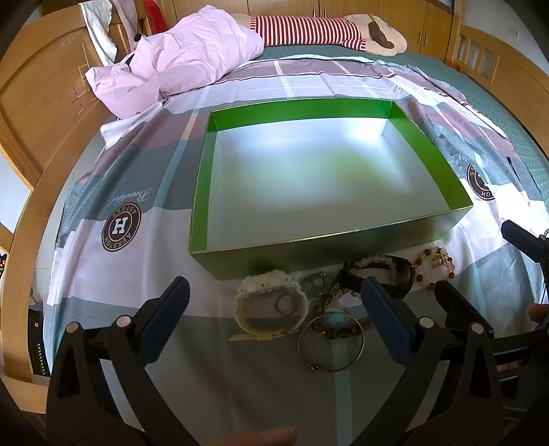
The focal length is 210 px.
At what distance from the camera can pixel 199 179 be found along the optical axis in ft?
0.61

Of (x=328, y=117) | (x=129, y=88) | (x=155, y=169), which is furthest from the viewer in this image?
(x=129, y=88)

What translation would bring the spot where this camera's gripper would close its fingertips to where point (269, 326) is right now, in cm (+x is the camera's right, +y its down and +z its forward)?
(-0.4, 6.6, 4.6)

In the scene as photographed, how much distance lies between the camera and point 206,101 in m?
0.42

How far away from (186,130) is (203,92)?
188 mm

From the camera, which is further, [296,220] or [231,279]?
[296,220]

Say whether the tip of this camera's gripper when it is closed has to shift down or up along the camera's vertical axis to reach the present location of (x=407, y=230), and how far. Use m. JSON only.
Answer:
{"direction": "up", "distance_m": 0.023}

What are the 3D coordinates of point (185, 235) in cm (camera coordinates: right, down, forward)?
(-10.5, 2.1, 23.2)

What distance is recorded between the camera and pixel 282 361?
15.8 centimetres

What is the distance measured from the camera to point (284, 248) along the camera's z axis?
5.96 inches

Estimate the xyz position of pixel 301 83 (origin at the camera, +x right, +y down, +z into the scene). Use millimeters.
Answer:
(65, -327, 438)

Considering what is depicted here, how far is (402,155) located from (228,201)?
10.28 inches

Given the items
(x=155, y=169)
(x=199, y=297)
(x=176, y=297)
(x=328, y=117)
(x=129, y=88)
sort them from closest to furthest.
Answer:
(x=176, y=297) < (x=199, y=297) < (x=328, y=117) < (x=155, y=169) < (x=129, y=88)

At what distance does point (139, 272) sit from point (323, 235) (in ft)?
0.70

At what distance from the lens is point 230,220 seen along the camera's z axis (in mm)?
240

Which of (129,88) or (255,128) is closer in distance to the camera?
(255,128)

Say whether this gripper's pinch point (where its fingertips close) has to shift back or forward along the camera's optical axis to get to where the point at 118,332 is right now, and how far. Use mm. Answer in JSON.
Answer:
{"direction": "back", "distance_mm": 76}

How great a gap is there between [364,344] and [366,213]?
14.7 cm

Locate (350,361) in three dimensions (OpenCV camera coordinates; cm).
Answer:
(7.0, 13.2, 15.1)

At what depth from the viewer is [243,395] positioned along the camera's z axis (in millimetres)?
140

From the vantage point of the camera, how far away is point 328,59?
0.55 metres

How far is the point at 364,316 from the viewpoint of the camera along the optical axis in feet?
0.57

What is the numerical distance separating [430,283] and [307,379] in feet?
0.53

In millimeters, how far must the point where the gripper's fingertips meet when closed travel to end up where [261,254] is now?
28

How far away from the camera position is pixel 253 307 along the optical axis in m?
0.19

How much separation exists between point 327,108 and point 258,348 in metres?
0.30

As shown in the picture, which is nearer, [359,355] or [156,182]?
[359,355]
